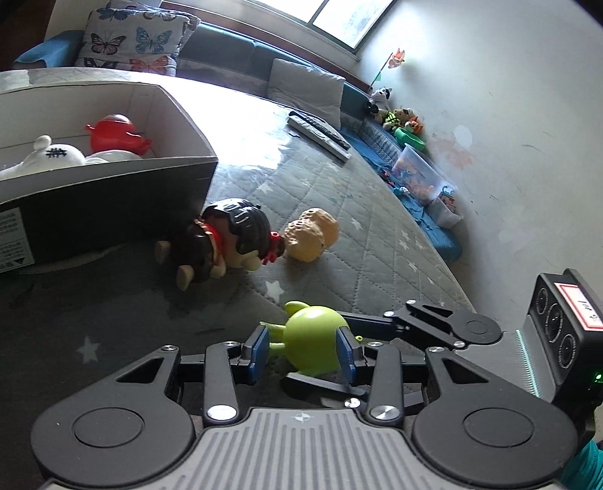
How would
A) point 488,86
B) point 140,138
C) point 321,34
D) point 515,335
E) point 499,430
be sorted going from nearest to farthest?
point 499,430 < point 515,335 < point 140,138 < point 488,86 < point 321,34

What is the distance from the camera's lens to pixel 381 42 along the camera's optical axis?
2177mm

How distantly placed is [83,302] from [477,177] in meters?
2.205

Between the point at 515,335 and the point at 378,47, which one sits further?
the point at 378,47

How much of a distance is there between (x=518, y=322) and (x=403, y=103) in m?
2.021

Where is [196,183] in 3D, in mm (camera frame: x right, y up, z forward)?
(-81, 61, 192)

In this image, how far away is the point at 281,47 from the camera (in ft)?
5.818

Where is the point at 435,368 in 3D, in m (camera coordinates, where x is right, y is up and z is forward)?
(0.043, -0.034, 0.079)

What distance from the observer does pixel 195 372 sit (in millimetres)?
93

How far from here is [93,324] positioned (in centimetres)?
14.1

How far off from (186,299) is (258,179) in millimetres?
206

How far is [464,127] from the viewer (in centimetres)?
171.6

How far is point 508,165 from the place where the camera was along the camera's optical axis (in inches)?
58.77

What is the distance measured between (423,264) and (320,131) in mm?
371

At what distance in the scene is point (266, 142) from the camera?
0.436m

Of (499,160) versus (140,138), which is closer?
(140,138)

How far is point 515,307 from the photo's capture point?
4.915ft

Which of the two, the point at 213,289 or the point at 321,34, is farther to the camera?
the point at 321,34

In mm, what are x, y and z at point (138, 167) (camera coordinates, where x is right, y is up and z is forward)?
(-102, 60, 143)

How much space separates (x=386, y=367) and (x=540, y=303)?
142mm

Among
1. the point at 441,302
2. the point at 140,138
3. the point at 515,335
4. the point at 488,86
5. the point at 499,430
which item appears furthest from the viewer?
the point at 488,86

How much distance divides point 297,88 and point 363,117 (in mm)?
768

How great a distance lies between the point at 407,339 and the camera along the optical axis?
0.197m
